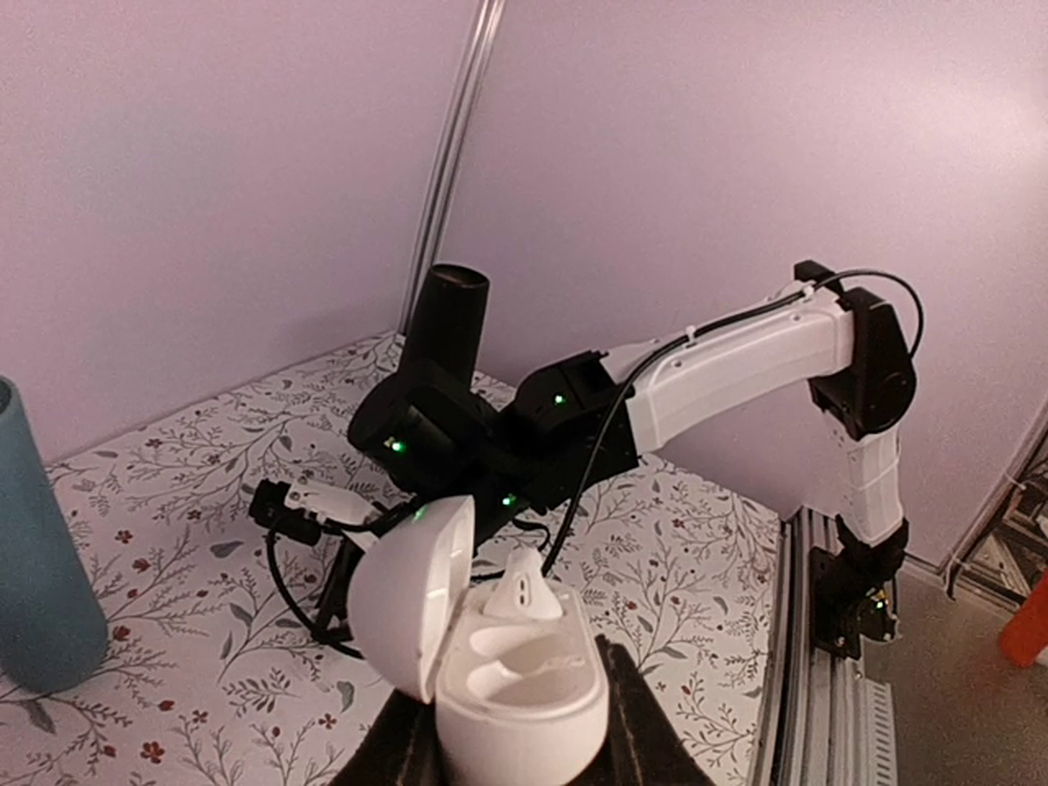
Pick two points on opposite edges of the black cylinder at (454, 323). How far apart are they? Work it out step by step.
True span ≈ 7.8 cm
Endpoints: (412, 312), (481, 330)
Apparent span = √((481 - 412)² + (330 - 312)²) = 71 px
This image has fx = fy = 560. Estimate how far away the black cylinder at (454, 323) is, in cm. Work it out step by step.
Depth = focal length × true span / apparent span = 560 × 7.8 / 71 = 61.5 cm
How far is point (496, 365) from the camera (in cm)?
95.0
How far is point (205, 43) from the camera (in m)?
0.413
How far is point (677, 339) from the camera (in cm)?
36.5
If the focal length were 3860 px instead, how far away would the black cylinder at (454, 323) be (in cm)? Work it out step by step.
Depth = focal length × true span / apparent span = 3860 × 7.8 / 71 = 424.1 cm
